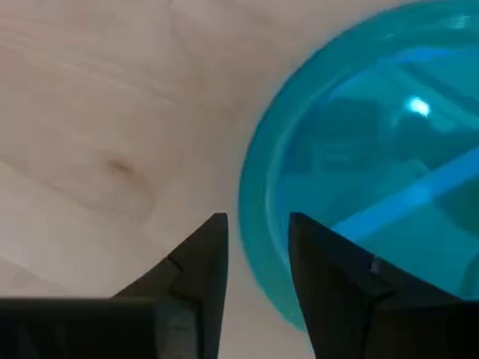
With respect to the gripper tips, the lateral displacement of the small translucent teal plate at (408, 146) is 2.5 inches right.
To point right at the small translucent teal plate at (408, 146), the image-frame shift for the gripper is up.
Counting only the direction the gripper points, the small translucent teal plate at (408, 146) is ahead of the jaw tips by 1.4 inches.
